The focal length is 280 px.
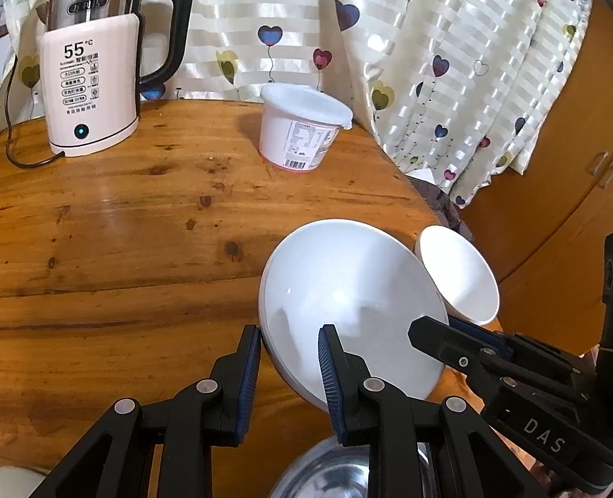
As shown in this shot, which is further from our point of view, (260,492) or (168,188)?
(168,188)

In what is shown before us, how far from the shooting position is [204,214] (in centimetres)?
25.4

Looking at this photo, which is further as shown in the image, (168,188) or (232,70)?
(232,70)

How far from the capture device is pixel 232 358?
0.091m

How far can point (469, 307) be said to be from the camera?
0.247 m

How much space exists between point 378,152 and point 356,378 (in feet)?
1.563

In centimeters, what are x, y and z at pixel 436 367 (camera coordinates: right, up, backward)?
(7.7, -6.7, -13.5)

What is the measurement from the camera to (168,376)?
0.155 metres

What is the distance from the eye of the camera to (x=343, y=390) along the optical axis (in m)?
0.076

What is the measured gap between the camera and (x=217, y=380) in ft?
0.256

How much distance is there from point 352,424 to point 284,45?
0.581 meters

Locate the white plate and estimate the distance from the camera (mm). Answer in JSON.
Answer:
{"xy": [351, 303], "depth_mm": 174}

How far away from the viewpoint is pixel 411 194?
0.420 metres

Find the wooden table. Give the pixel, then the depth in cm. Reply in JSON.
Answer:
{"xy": [110, 240], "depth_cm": 20.0}

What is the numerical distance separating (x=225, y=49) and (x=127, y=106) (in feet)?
0.788

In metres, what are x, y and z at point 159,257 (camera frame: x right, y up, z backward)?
(-0.124, -0.006, -0.209)

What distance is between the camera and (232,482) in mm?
123

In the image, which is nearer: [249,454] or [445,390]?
[249,454]

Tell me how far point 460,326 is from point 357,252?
0.271 feet
